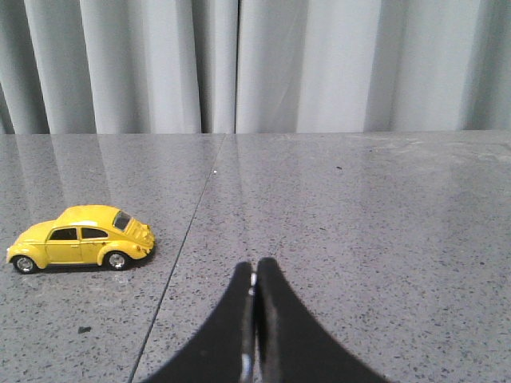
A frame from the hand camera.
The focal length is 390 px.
Question: Would the yellow beetle remain out ahead of the end effector after it moves 40 cm forward?
Answer: No.

Question: Left or right of the gripper: the yellow beetle?
Answer: Left.

